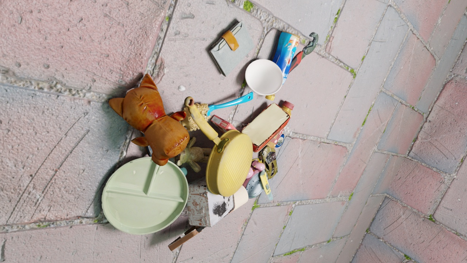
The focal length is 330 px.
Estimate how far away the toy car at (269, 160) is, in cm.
129.4
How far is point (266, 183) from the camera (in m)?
1.26
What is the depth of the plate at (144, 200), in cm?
90.8
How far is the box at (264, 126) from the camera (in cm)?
112.3
